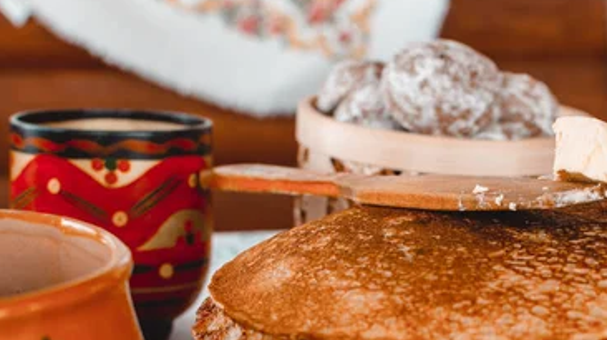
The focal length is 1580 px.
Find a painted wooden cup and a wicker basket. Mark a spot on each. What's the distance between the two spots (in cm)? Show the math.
Painted wooden cup: at (125, 193), depth ≈ 69.4 cm
Wicker basket: at (408, 155), depth ≈ 71.0 cm
Gap in the image plane ≈ 12.5 cm
Depth gap = 71.0 - 69.4 = 1.6 cm
Straight-line distance = √(gap in the image plane² + depth gap²) = √(12.5² + 1.6²) = 12.6 cm
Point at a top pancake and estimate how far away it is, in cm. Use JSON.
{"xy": [518, 272], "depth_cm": 51.7}
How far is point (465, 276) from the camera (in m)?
0.515
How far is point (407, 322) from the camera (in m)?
0.493
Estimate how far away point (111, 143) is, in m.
0.687
